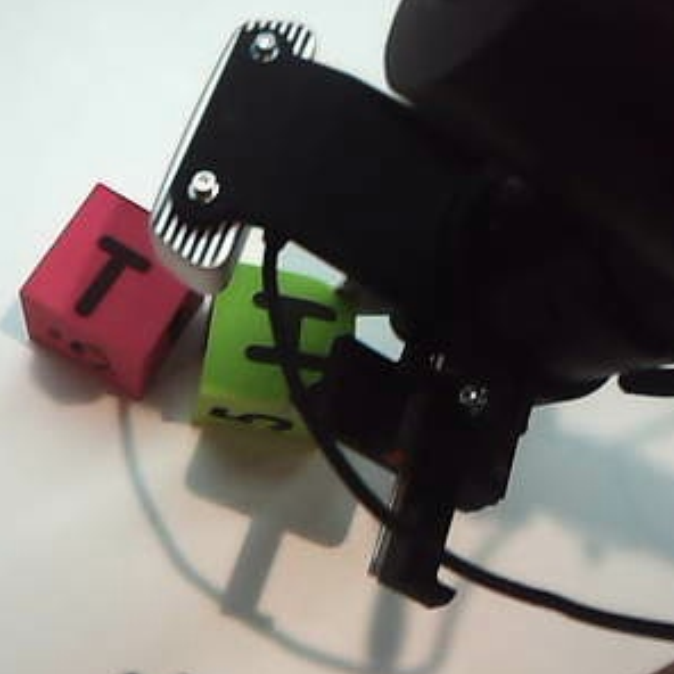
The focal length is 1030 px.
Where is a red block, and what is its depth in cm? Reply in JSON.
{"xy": [101, 301], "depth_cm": 35.8}
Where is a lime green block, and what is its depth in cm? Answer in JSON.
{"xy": [242, 383], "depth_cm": 35.3}
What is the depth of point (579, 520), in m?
0.401
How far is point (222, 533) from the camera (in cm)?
38.3
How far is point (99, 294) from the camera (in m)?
0.358
